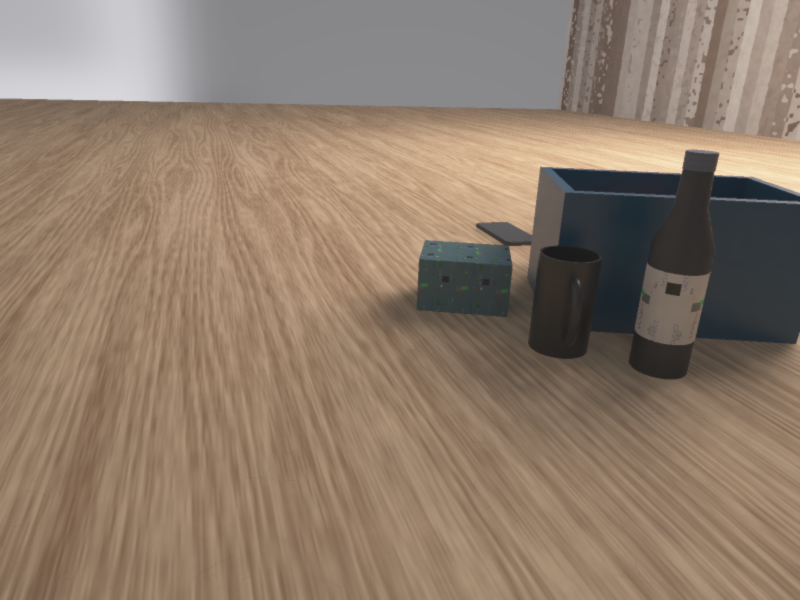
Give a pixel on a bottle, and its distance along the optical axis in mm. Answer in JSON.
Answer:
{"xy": [677, 275], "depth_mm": 596}

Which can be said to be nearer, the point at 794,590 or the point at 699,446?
the point at 794,590

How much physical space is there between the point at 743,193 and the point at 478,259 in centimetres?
40.7

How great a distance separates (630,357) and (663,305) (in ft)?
0.257

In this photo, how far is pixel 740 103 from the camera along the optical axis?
3.768 metres

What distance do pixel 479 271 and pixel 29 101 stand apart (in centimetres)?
449.0

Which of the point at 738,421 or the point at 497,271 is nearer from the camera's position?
the point at 738,421

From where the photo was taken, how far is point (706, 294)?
2.360 ft

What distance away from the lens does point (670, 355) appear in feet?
2.048

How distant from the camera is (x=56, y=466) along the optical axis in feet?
1.519

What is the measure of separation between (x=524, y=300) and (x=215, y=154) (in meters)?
1.553

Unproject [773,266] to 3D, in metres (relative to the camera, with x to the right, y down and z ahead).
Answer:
(0.435, -0.039, 0.702)

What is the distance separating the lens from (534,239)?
34.94 inches

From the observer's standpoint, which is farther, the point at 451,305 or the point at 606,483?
the point at 451,305

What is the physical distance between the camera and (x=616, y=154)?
8.170 feet

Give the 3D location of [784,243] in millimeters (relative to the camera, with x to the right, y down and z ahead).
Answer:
(441, -65, 691)

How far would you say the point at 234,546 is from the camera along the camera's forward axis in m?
0.393

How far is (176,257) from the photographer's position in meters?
0.967

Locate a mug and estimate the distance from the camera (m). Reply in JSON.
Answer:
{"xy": [559, 298], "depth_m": 0.649}
